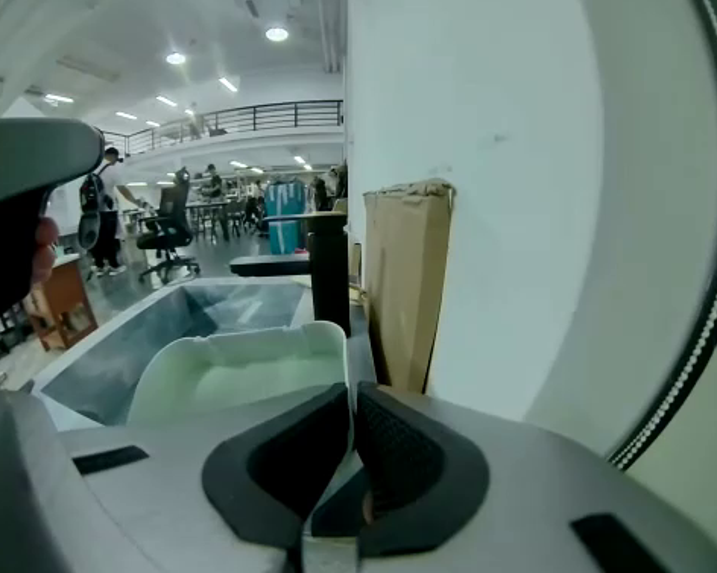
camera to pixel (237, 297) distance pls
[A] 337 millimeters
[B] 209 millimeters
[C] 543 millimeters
C
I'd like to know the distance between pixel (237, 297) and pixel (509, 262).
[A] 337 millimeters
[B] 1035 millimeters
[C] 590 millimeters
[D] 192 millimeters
C
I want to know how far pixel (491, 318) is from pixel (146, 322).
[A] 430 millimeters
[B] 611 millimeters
B
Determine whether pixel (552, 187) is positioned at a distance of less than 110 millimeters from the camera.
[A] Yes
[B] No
A
